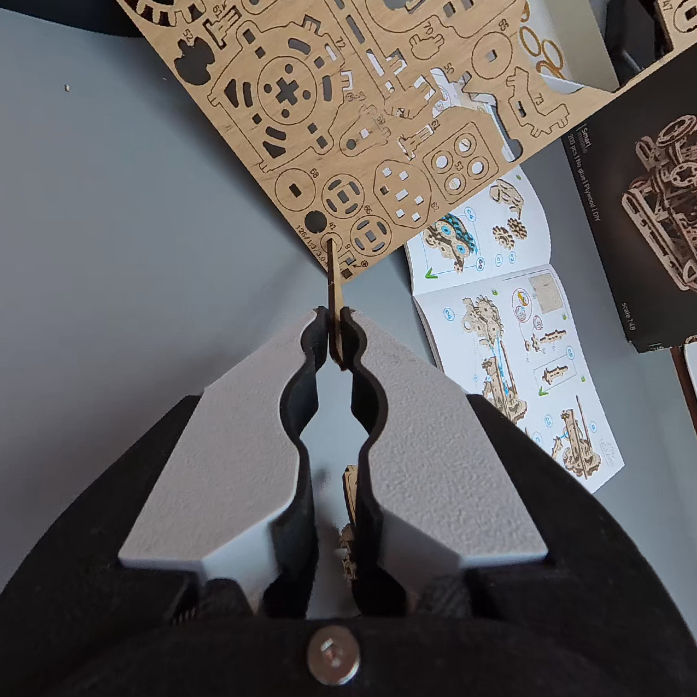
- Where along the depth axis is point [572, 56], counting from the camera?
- The distance between the lens and point [572, 56] is 0.408 m.
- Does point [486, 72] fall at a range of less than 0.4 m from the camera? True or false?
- true
